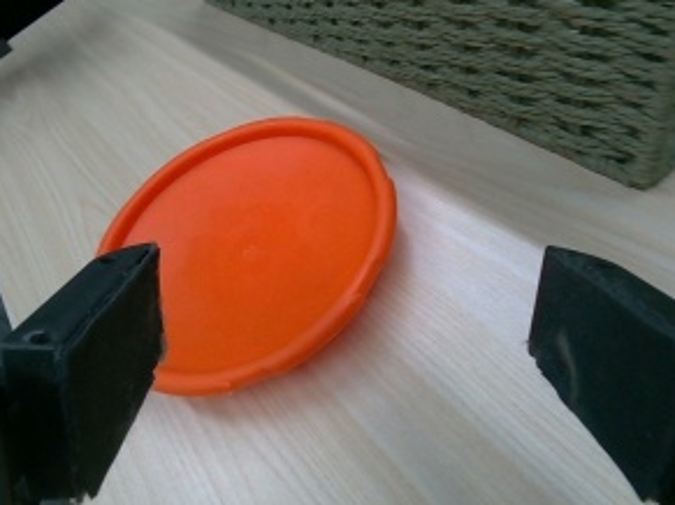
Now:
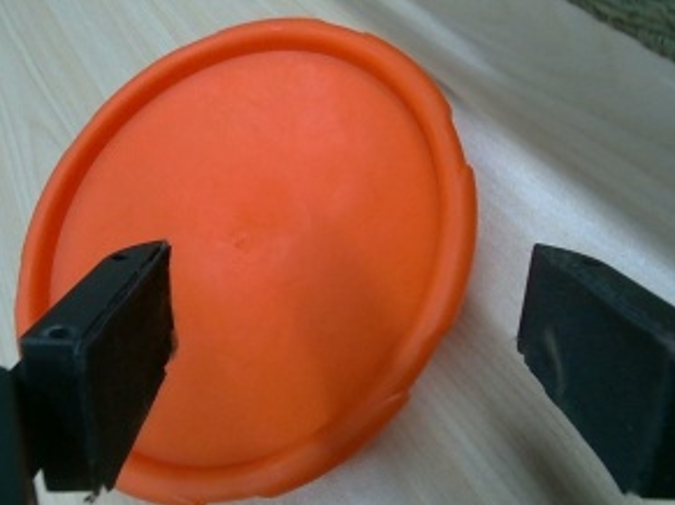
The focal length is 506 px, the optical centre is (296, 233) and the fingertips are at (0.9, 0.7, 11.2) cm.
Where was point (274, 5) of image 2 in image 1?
[265, 116]
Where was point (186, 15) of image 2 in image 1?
[203, 126]
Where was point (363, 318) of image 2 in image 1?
[326, 279]
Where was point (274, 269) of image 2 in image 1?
[267, 269]
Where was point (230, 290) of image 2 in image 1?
[236, 286]
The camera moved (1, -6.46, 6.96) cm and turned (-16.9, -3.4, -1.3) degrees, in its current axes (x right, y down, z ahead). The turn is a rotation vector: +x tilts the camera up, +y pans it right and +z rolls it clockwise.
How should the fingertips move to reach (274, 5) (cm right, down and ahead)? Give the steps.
In image 1: (265, 116)
Lens distortion: small
Corrected for the turn = (265, 116) rotated by (16.9, 3.4, 1.3) degrees = (298, -58)
Disparity in y = -58 - 5 = -63 px
Pixels from centre = -58 - 233 = -291 px
Depth = (focal length * move down - pixels from centre * move ahead) / disparity = (506 * (-6.46) - (-291) * 6.96) / (-63) = (-3268.76 - (-2025.36)) / (-63) = -1243.4 / (-63) = 19.7 cm
Right of the camera = (x - centre x) * depth / focal length = (274 - 296) * 19.7 / 506 = -0.9 cm
Down from the camera = (y - centre y) * depth / focal length = (5 - 233) * 19.7 / 506 = -8.9 cm
From the fingertips = (right, down, depth) - fingertips = (-0.9, -8.9, 19.7) - (0.9, 0.7, 11.2) = (-1.8, -9.6, 8.5) cm
Between the fingers? no
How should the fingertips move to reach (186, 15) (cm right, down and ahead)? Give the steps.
In image 1: (203, 126)
Lens distortion: small
Corrected for the turn = (203, 126) rotated by (16.9, 3.4, 1.3) degrees = (229, -46)
Disparity in y = -46 - 15 = -61 px
Pixels from centre = -46 - 233 = -279 px
Depth = (focal length * move down - pixels from centre * move ahead) / disparity = (506 * (-6.46) - (-279) * 6.96) / (-61) = (-3268.76 - (-1941.84)) / (-61) = -1326.92 / (-61) = 21.8 cm
Right of the camera = (x - centre x) * depth / focal length = (186 - 296) * 21.8 / 506 = -4.7 cm
Down from the camera = (y - centre y) * depth / focal length = (15 - 233) * 21.8 / 506 = -9.4 cm
From the fingertips = (right, down, depth) - fingertips = (-4.7, -9.4, 21.8) - (0.9, 0.7, 11.2) = (-5.6, -10.1, 10.6) cm
Between the fingers? no
